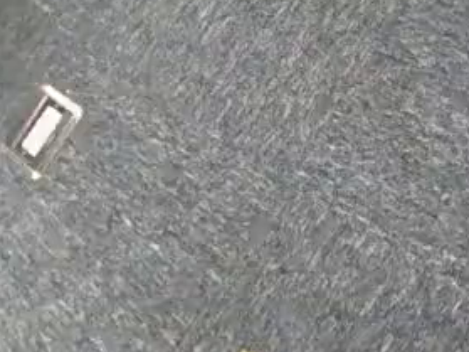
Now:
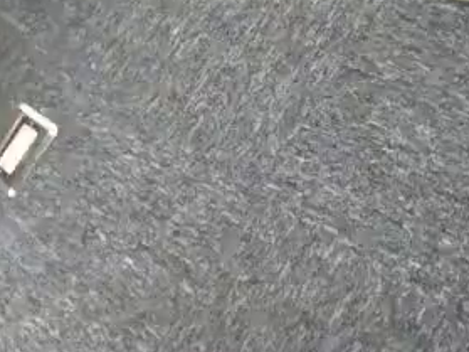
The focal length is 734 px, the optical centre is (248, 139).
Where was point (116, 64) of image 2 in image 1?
[142, 47]
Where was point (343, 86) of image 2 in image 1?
[376, 73]
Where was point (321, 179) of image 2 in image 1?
[353, 167]
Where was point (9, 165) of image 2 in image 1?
[33, 147]
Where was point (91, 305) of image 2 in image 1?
[116, 291]
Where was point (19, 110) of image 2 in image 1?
[43, 91]
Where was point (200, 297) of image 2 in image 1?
[228, 285]
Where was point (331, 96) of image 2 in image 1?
[364, 83]
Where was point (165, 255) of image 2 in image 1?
[192, 241]
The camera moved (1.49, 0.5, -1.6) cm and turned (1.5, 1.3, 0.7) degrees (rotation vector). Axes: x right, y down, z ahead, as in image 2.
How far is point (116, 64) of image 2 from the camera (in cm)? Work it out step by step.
Same point in image 1: (142, 47)
Lens distortion: small
Without the rotation = (142, 47) rotated by (-1.5, -1.3, -0.7) degrees = (124, 68)
Parallax in x = 124 - 116 = 8 px, too small to triangulate
Depth by eye ≈ 101.7 cm
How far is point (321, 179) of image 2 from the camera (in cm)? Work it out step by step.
Same point in image 1: (353, 167)
Lens distortion: small
Without the rotation = (353, 167) rotated by (-1.5, -1.3, -0.7) degrees = (337, 185)
Parallax in x = 337 - 321 = 16 px
Pixels from centre = 337 - 248 = 89 px
Depth = (focal length × move right - pixels from centre × move ahead) / parallax = (734 × 1.49 - 89 × (-1.6)) / 16 = (1093.66 - (-142.4)) / 16 = 1236.06 / 16 = 77.3 cm
